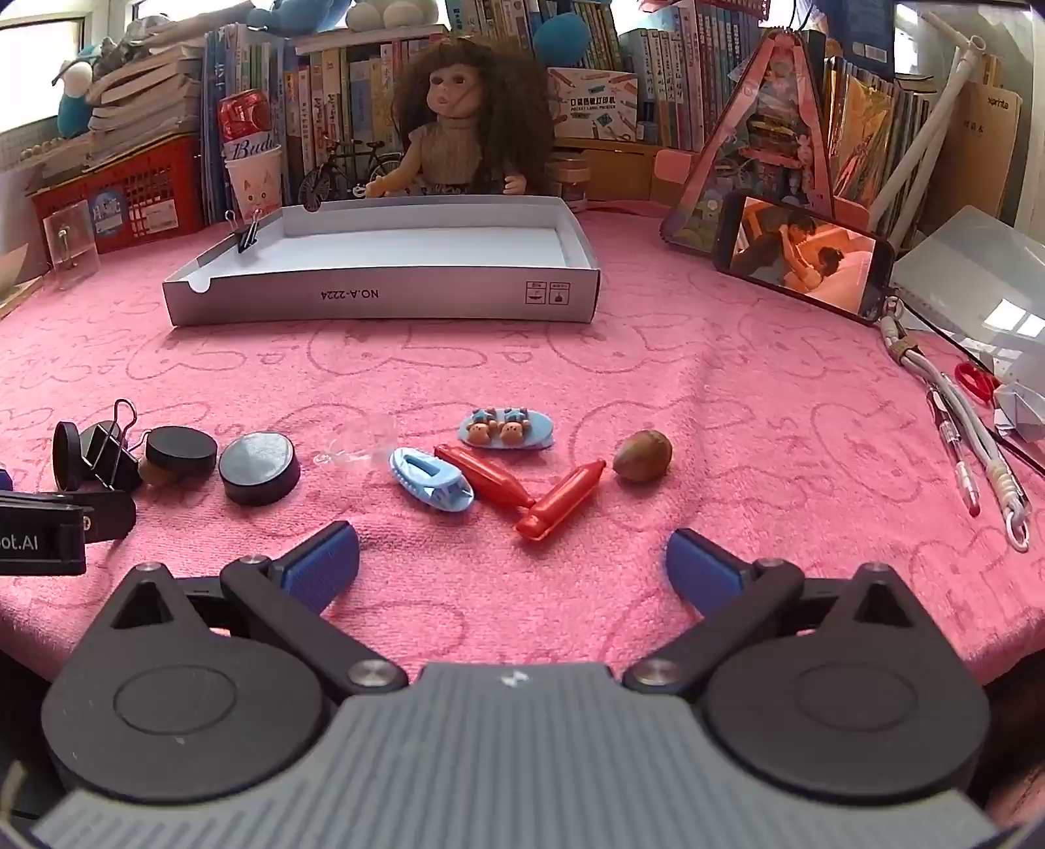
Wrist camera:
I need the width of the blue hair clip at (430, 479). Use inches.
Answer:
0.6 in.
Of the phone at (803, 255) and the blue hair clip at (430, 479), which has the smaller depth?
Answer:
The blue hair clip.
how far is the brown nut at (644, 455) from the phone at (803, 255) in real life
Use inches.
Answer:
12.5 in.
